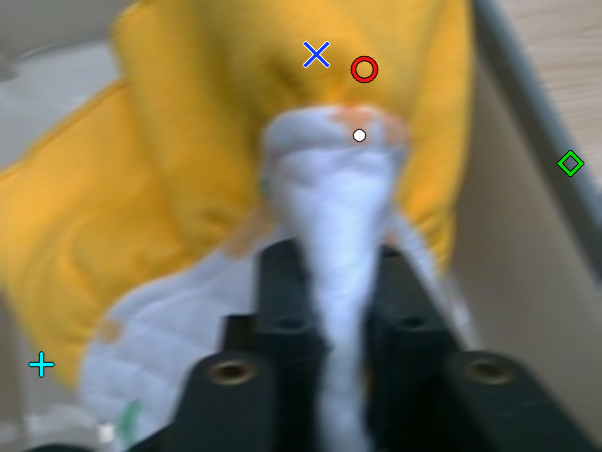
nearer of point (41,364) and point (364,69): Point (364,69).
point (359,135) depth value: 93 millimetres.
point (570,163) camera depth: 152 millimetres.
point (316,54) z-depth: 95 millimetres.
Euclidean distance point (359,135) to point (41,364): 173 millimetres.
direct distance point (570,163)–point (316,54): 90 millimetres.
